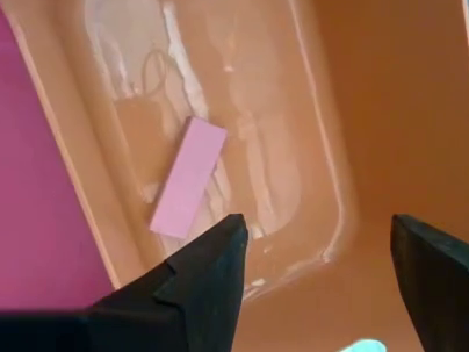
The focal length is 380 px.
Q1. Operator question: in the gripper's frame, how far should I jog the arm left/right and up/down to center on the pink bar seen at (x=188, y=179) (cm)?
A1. left: 6.7 and down: 3.2

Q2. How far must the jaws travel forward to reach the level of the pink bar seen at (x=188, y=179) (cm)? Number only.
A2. 12.5

